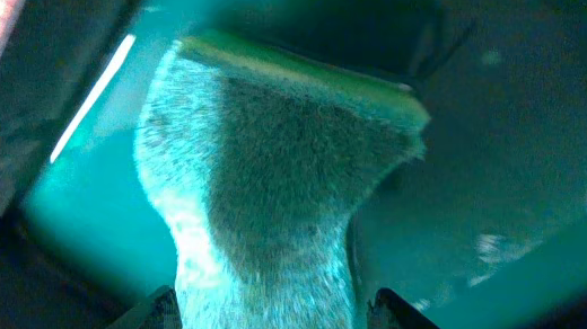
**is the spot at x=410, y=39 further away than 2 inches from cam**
yes

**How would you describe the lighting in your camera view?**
Dim, with a blue-green tint

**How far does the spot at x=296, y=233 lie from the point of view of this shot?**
4.2 inches.

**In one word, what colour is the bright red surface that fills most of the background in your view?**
Teal

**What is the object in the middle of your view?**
It looks like a sponge or folded cloth with a rough, fuzzy surface.

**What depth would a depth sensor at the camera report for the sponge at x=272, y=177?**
4.0 inches or so.

